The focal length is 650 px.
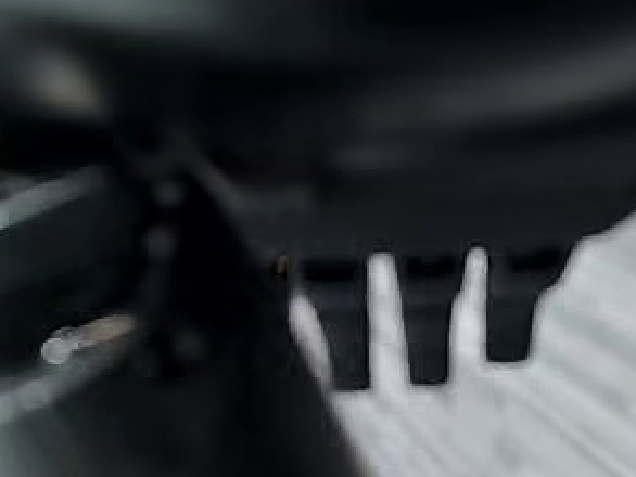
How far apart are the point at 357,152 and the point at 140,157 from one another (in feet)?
0.070

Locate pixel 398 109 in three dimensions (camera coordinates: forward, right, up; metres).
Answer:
(0.066, 0.008, 0.012)

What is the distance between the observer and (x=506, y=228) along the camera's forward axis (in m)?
0.089

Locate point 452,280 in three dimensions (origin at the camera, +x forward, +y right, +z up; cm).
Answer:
(14.0, 2.9, -0.9)

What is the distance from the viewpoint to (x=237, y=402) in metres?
0.067

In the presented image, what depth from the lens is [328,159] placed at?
0.071 metres

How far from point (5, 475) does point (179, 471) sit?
0.62 inches

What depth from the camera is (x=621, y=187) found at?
8.0 cm

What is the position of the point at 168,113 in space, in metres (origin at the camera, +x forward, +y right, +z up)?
(0.067, -0.013, 0.011)

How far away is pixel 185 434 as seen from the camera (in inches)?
2.49

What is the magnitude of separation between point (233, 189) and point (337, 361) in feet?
0.307

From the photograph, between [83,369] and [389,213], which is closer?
[83,369]

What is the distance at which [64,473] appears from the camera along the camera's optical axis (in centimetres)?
6.2

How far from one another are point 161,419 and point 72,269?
1.7 cm

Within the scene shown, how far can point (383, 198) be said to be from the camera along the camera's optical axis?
7.9 cm

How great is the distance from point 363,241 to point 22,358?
0.150ft

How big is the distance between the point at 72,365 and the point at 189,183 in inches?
0.85

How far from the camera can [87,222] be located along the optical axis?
0.225ft

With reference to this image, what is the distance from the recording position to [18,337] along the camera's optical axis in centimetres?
6.9
